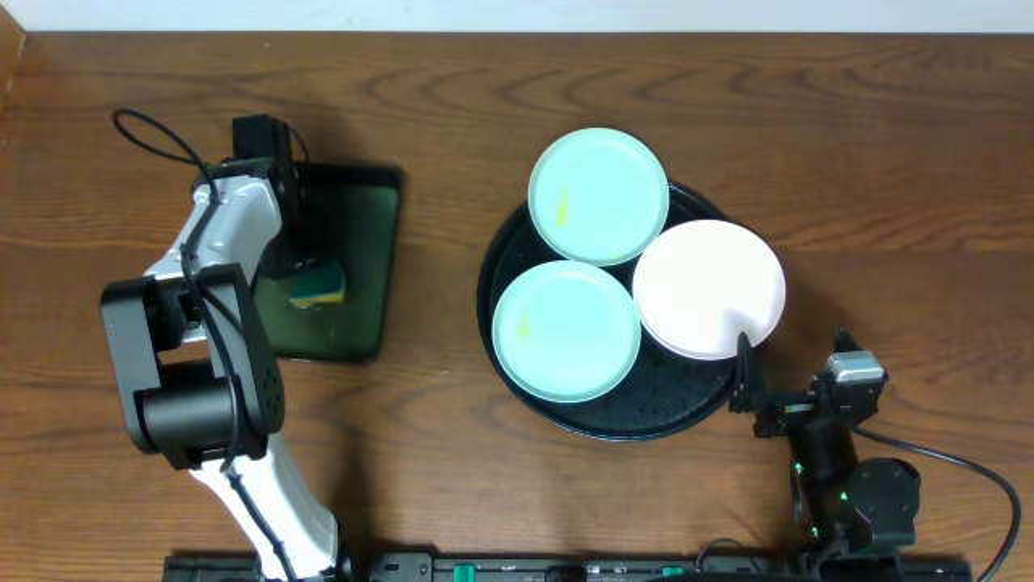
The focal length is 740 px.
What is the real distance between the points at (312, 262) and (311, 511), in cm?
31.4
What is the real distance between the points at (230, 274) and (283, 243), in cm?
29.4
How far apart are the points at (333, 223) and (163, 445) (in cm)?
40.2
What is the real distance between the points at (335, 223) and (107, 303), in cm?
38.7
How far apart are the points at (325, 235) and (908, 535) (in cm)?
65.4
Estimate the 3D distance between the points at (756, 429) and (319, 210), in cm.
54.2
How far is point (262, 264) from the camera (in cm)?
85.7
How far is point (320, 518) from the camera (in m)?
0.677
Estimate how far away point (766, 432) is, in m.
0.723
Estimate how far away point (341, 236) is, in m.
0.861
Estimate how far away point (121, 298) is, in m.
0.494
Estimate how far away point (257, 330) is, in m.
0.528
